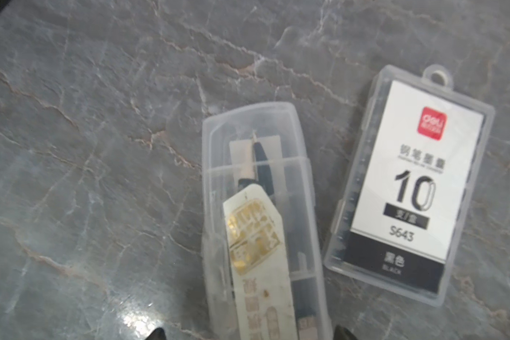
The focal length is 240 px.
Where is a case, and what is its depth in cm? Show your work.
Pixel: (398, 222)
Edge pixels: (380, 287), (441, 66)
Size in the image = sqrt((441 - 380)^2 + (287 - 66)^2) = 229 px
Actual size ≈ 10.2 cm
Distance = focal length * actual size / size in the image = 240 * 10.2 / 229 = 10.7 cm
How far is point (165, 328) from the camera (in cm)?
11.0
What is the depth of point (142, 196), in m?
0.111
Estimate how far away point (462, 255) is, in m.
0.120
